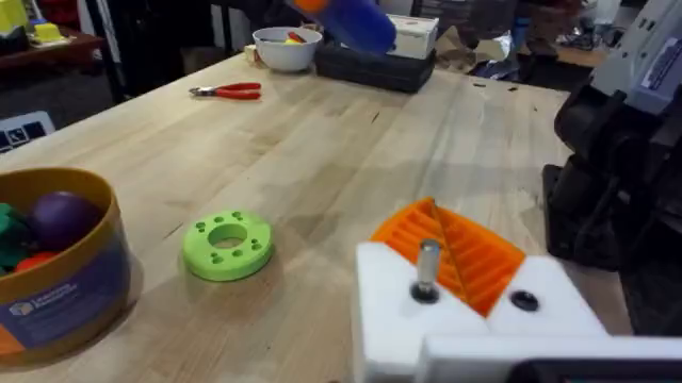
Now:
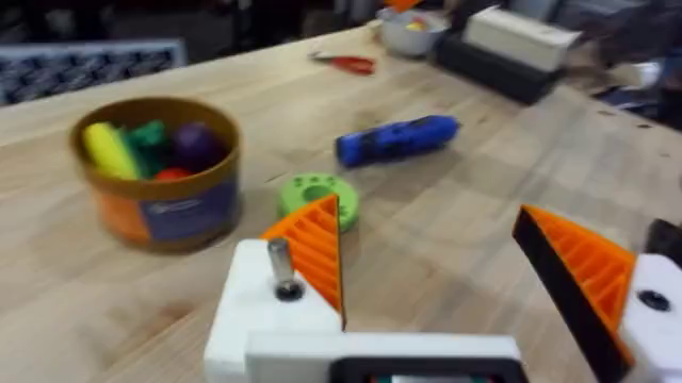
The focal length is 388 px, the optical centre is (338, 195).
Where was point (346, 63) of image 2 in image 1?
[232, 91]
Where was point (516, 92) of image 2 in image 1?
[398, 84]
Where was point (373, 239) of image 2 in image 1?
[296, 263]
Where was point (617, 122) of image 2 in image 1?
[490, 90]
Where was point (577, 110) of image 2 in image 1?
[454, 87]
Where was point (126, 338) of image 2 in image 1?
out of view
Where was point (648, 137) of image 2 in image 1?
[519, 97]
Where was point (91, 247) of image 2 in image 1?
out of view
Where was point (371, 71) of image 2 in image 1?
[258, 95]
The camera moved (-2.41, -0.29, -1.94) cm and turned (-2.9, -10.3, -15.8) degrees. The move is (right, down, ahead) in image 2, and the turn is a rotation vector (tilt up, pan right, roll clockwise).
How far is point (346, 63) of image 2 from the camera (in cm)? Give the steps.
Same point in image 1: (232, 91)
Lens distortion: small
With the camera's turn undone = (232, 91) rotated by (2.9, 10.3, 15.8) degrees = (337, 57)
Parallax in x = 337 - 346 = -9 px, too small to triangulate
Estimated depth ≈ 76.4 cm
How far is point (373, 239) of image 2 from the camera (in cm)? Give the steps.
Same point in image 1: (296, 263)
Lens distortion: small
With the camera's turn undone = (296, 263) rotated by (2.9, 10.3, 15.8) degrees = (351, 238)
Parallax in x = 351 - 373 = -22 px
Pixels from centre = 351 - 338 = 13 px
Depth = (focal length · move right - pixels from centre · move ahead) / parallax = (388 · (-2.41) - 13 · (-1.94)) / (-22) = (-935.08 - (-25.22)) / (-22) = -909.86 / (-22) = 41.4 cm
